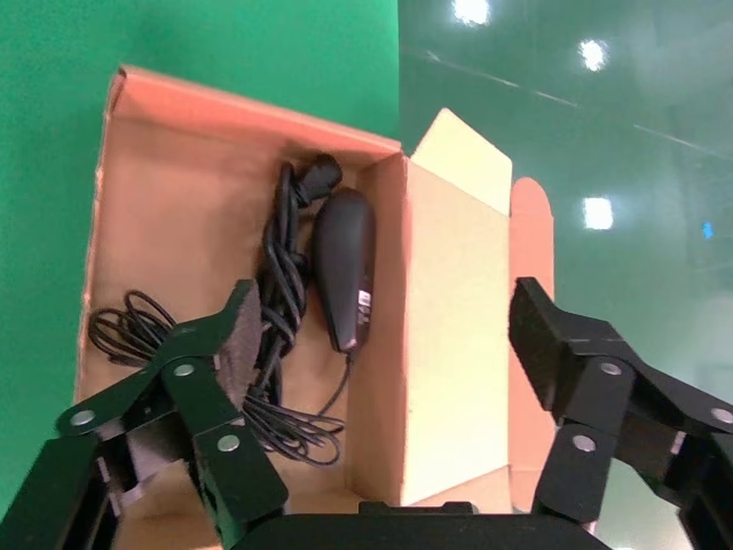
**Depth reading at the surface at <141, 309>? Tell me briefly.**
Approximately 27.2 centimetres.

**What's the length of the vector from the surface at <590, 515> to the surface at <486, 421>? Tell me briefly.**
35.3 centimetres or so.

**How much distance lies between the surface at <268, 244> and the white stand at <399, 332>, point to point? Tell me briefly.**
I'd need a view that shows the white stand, and this one doesn't.

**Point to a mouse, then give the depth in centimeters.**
<345, 269>, 31.1 centimetres

